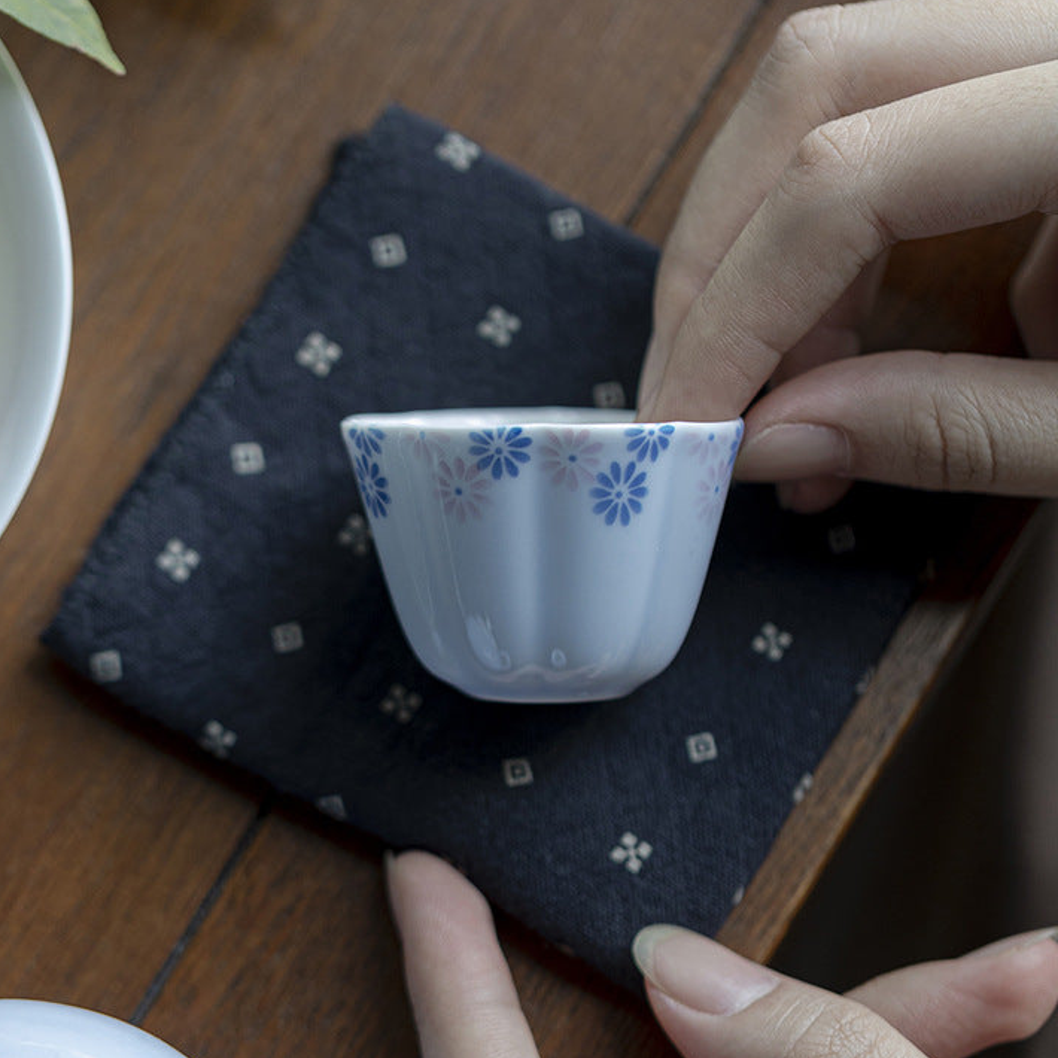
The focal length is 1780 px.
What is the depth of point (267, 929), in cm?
28.9
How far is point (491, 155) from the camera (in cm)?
29.9
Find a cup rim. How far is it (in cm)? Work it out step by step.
Location: (520, 419)
Opposite edges: (344, 419), (741, 422)
Size in pixels = √((741 − 344)² + (422 − 419)²) = 397 px
Real size ≈ 6.4 cm
Distance = focal length × real size / size in pixels = 1780 × 6.4 / 397 = 28.7 cm
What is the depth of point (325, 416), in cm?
29.5
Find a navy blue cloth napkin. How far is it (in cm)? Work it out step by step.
Location: (319, 622)
Opposite edges: (242, 330), (754, 866)
Size in pixels = √((754 − 242)² + (866 − 330)²) = 741 px
Real size ≈ 12.2 cm
Distance = focal length × real size / size in pixels = 1780 × 12.2 / 741 = 29.3 cm
